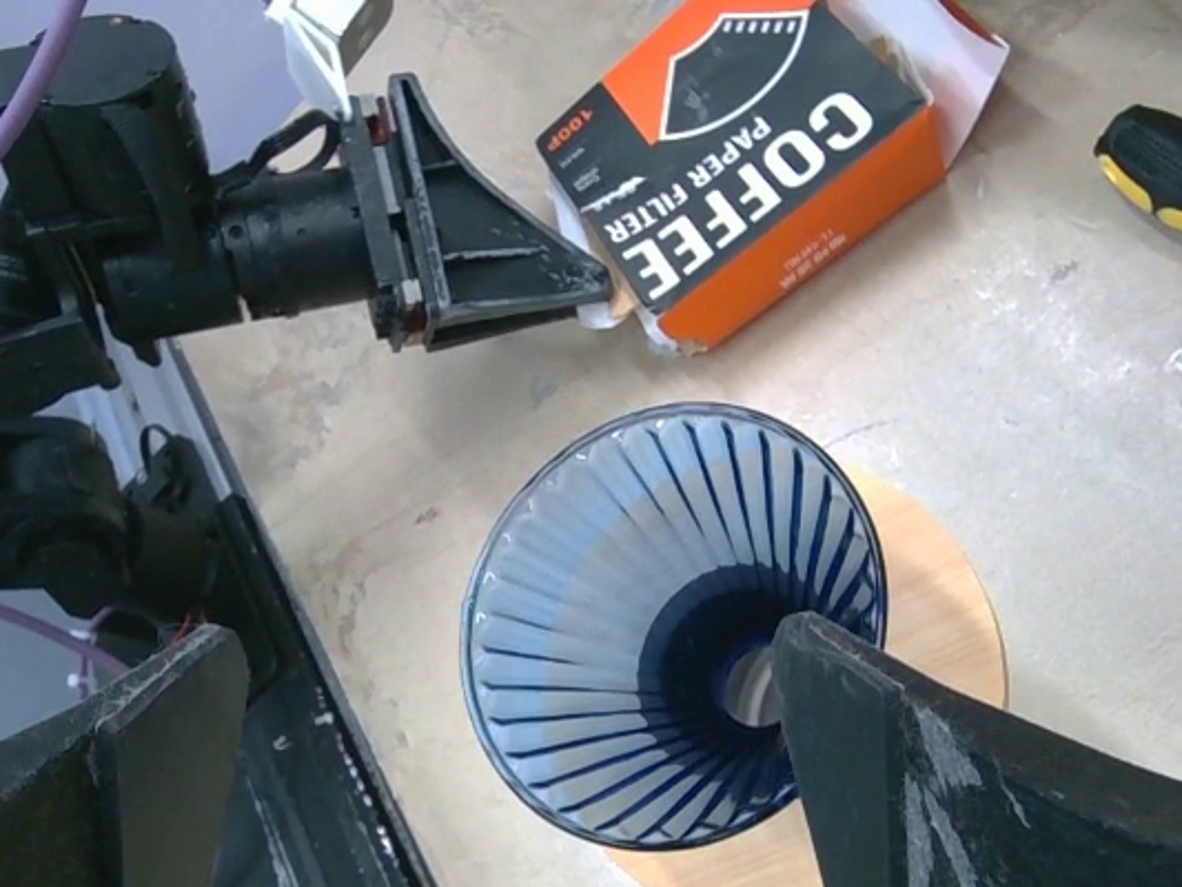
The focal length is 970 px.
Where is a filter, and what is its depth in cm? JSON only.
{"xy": [686, 531], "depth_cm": 24.0}
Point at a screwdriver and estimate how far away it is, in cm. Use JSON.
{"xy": [1176, 167], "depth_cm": 33.3}
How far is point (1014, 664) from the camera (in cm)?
34.2
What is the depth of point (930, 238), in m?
0.402
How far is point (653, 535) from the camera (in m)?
0.241
